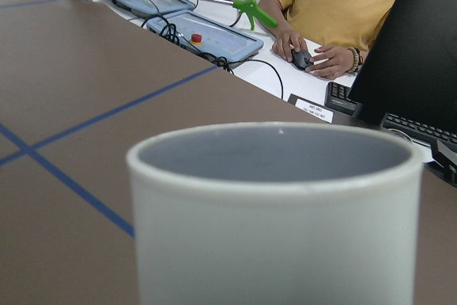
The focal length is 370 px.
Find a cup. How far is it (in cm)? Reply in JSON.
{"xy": [256, 214], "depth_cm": 8.7}
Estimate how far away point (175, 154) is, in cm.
13.6
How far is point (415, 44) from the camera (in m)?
0.607
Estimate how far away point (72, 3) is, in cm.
83.0
